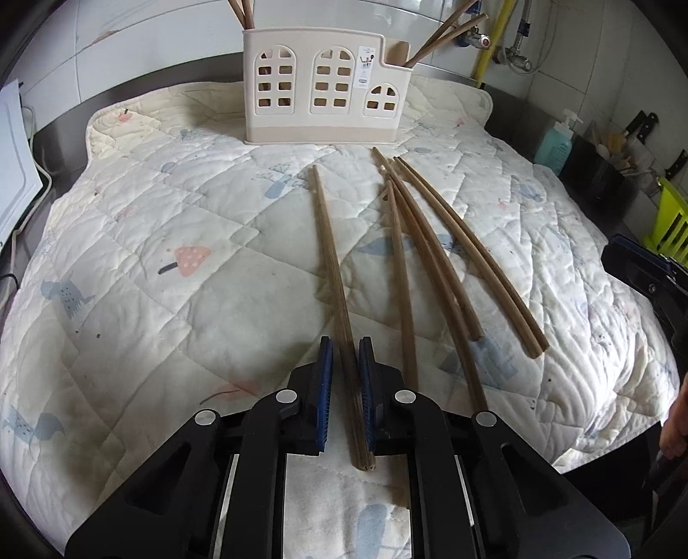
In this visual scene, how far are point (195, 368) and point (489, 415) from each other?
12.8 centimetres

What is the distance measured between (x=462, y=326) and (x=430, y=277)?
3.9cm

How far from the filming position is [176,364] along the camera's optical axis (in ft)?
0.359

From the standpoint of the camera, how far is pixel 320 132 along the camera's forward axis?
0.275m

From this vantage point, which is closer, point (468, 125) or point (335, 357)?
point (335, 357)

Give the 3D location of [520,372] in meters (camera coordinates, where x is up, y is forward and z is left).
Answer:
(-0.057, 0.128, -0.105)

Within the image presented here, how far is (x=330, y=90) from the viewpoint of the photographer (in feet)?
0.774

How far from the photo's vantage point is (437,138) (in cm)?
35.7

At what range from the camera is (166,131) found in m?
0.293

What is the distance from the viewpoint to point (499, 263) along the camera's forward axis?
0.606 feet

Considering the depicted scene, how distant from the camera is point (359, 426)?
0.348 ft

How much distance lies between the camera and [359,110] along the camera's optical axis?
0.263 meters

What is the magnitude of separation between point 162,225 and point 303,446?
0.627 ft

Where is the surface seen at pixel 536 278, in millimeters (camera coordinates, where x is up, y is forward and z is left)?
(-1, 181, -159)

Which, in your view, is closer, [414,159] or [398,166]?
[398,166]

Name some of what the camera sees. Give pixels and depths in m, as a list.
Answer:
- white quilted mat (151, 224): 0.169 m
- cream utensil holder (323, 86): 0.232 m
